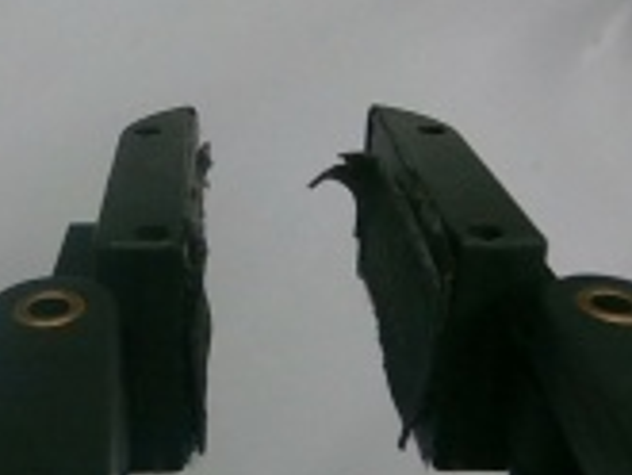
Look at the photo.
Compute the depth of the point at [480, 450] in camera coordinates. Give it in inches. Maybe 3.5 in.
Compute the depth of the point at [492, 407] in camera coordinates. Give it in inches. Maybe 3.4 in.
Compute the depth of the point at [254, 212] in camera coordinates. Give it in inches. Maybe 8.0 in.
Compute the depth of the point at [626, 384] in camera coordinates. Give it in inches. Maybe 2.7 in.
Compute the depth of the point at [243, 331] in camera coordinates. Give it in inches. Maybe 7.4 in.
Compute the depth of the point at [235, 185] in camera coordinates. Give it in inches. Maybe 8.0 in.
